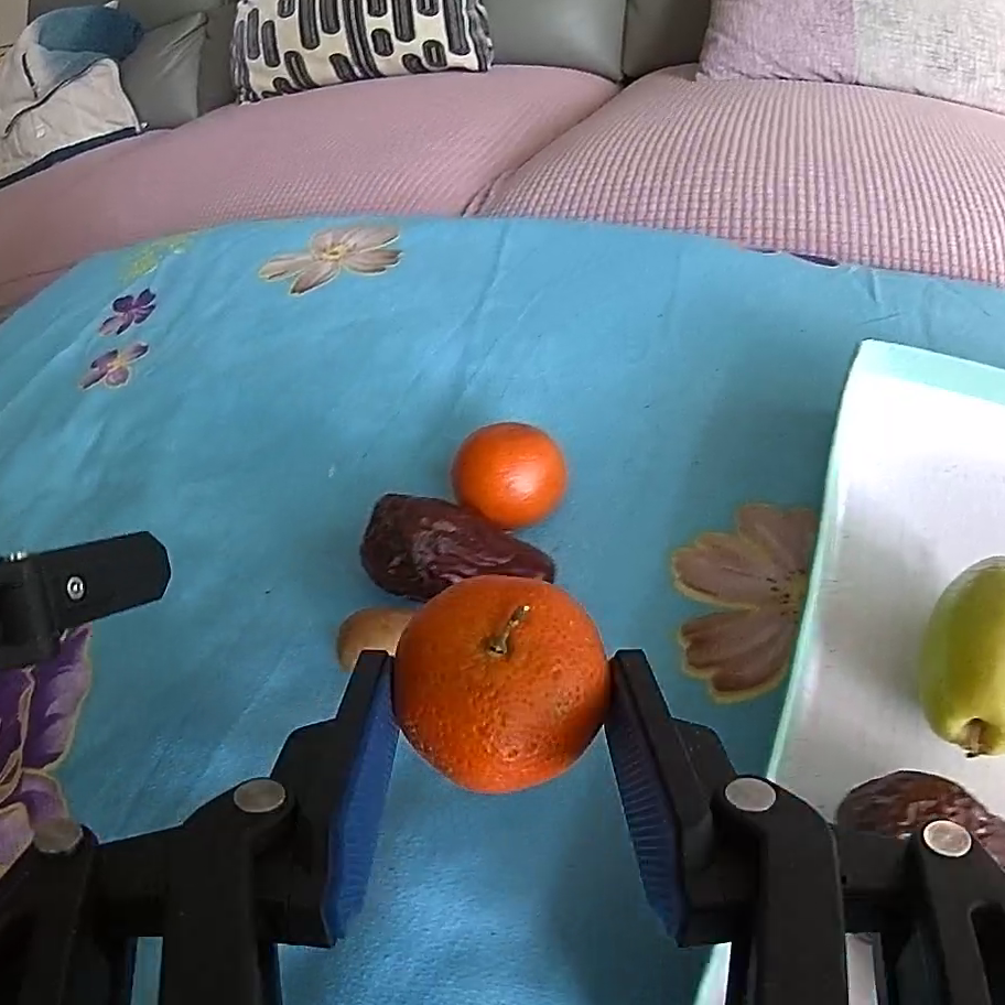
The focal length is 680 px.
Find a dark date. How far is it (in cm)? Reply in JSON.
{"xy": [439, 560], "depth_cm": 18.2}
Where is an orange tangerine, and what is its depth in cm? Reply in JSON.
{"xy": [505, 681], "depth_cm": 10.2}
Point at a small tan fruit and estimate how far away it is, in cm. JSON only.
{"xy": [373, 631], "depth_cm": 16.9}
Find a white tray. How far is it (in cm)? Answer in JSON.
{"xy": [852, 510], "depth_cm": 19.1}
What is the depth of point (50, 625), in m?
0.100
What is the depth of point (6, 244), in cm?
71.0
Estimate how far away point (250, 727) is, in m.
0.174
